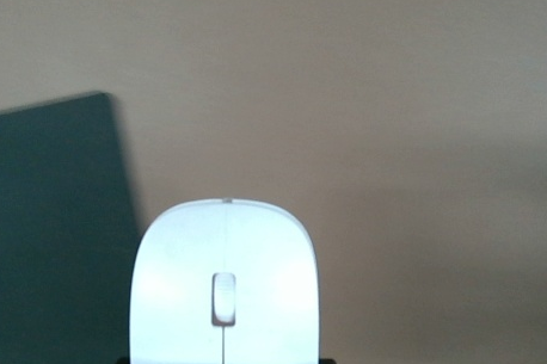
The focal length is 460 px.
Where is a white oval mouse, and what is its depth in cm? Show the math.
Pixel: (225, 320)
Edge pixels: (130, 350), (318, 350)
Apparent size = 318 - 130 = 188 px
Actual size ≈ 5.9 cm
Depth = focal length × actual size / apparent size = 460 × 5.9 / 188 = 14.4 cm
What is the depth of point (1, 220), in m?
0.33
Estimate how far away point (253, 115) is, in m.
0.29
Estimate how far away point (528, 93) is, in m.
0.27
